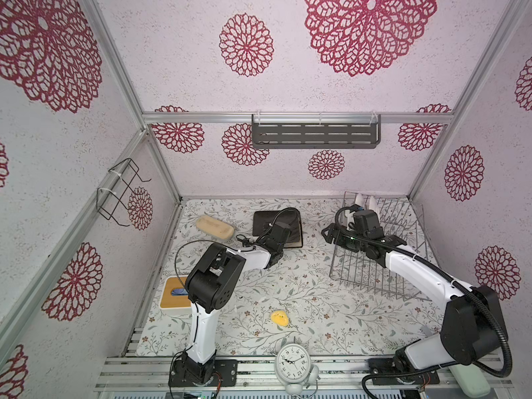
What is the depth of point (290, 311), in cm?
88.1
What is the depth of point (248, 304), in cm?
89.6
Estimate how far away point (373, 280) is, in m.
0.954
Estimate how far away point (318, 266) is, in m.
0.996
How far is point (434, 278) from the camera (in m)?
0.503
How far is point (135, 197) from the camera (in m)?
0.936
